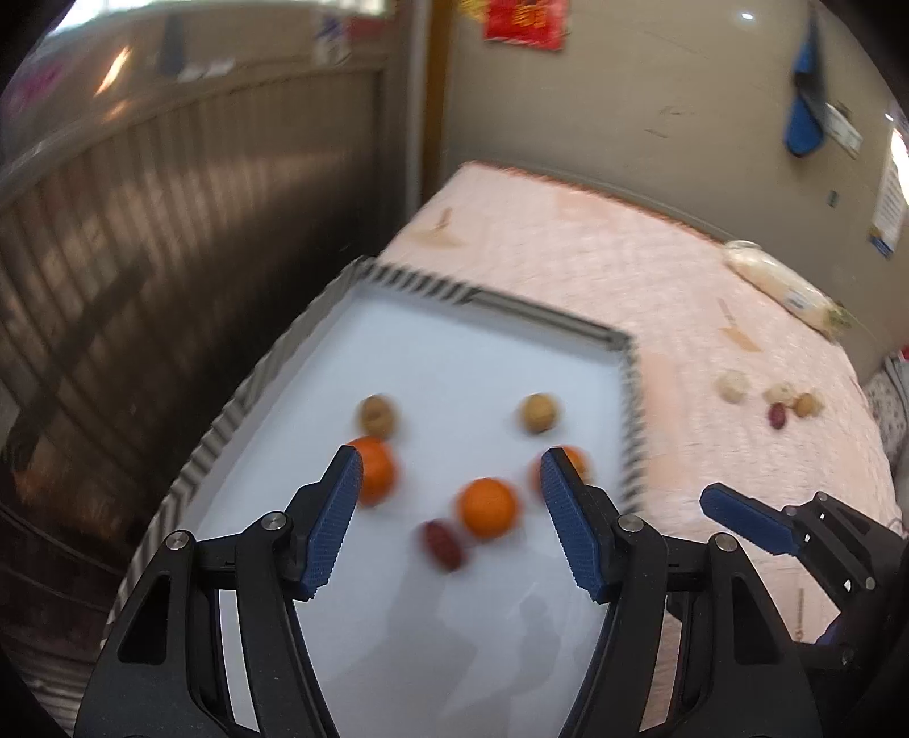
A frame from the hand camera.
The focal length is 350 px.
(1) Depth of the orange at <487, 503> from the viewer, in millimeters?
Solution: About 155 mm from the camera.
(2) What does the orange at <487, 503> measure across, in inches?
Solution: Best guess: 1.1 in.
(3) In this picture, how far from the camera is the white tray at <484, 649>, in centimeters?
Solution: The camera is 12.8 cm from the white tray at <484, 649>.
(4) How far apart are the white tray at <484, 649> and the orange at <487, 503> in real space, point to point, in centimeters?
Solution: Roughly 7.7 cm in a straight line.
